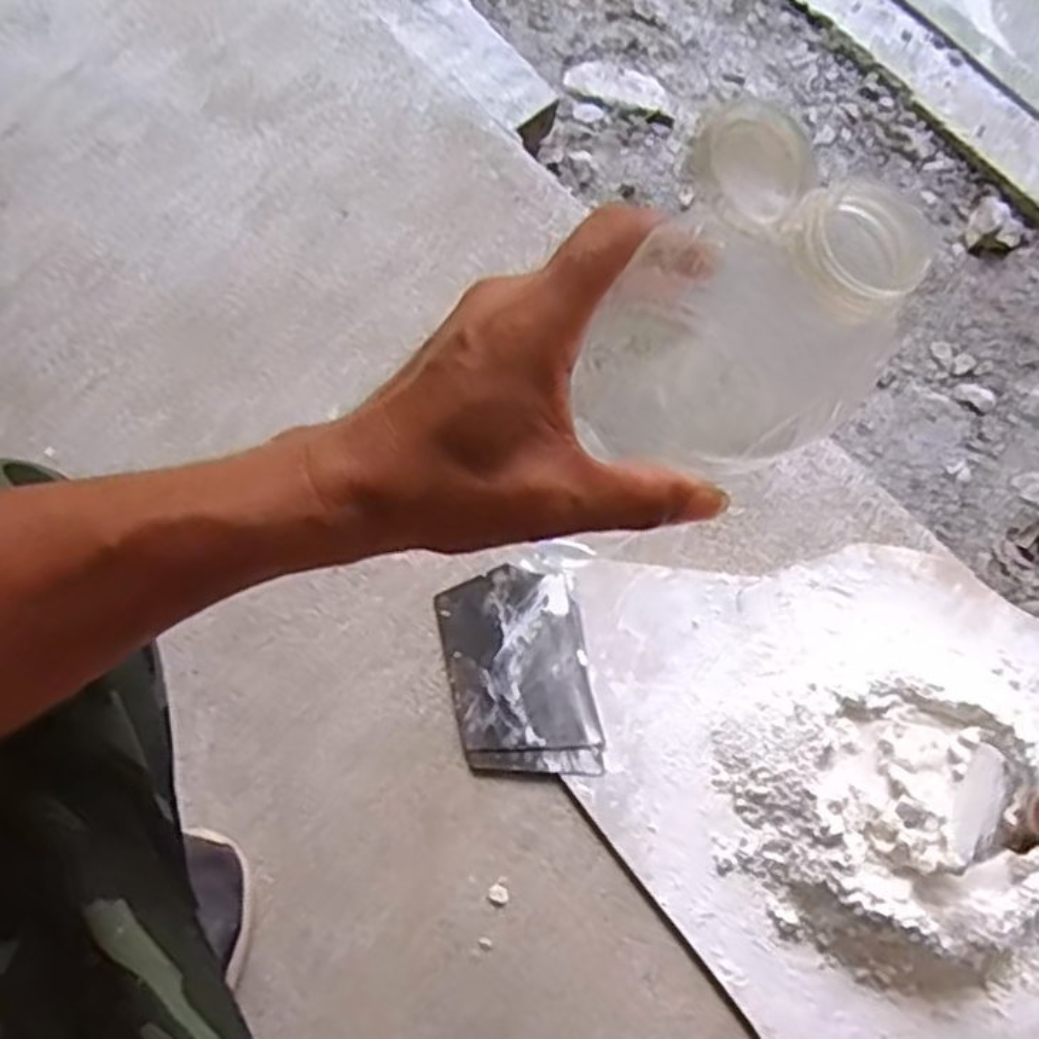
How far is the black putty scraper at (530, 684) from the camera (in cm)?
66.8
